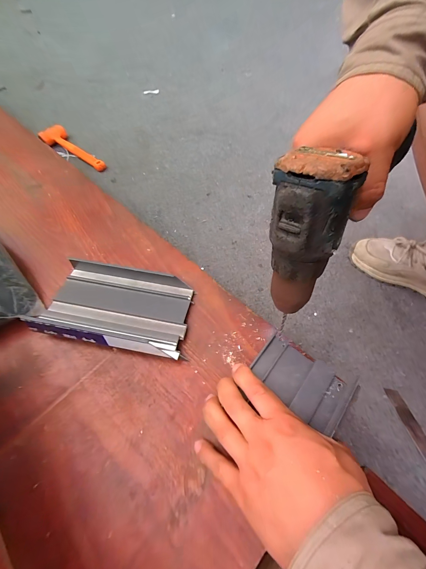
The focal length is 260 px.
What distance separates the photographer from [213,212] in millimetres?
687

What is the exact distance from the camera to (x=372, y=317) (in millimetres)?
521

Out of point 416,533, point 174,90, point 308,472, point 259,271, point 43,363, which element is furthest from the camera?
point 174,90

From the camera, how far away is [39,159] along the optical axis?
52.0cm

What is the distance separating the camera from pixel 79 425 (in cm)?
28.0

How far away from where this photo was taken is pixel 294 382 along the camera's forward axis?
0.904 ft

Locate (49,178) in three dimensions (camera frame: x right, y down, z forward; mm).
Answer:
(-316, -204, 496)

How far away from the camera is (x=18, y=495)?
24.7cm

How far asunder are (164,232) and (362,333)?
19.43 inches

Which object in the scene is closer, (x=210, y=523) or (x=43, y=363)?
(x=210, y=523)

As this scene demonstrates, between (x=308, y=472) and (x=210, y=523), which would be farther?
(x=210, y=523)

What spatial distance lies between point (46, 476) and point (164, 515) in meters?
0.123

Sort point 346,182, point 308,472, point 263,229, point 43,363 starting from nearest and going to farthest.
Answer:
point 346,182, point 308,472, point 43,363, point 263,229

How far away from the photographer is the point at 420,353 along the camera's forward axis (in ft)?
1.584

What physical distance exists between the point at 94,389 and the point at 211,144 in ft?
2.679

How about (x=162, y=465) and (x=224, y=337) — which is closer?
(x=162, y=465)

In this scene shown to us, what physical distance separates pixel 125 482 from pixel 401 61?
41.6 centimetres

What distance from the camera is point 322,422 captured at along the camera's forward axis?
0.252 meters

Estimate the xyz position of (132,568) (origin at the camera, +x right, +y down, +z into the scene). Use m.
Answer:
(-0.070, 0.246, 0.223)

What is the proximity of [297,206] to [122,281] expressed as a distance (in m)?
0.270

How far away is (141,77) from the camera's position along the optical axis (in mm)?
1151

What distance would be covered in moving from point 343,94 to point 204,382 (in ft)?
0.988

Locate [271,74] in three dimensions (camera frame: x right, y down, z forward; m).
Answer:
(0.297, -1.061, 1.299)
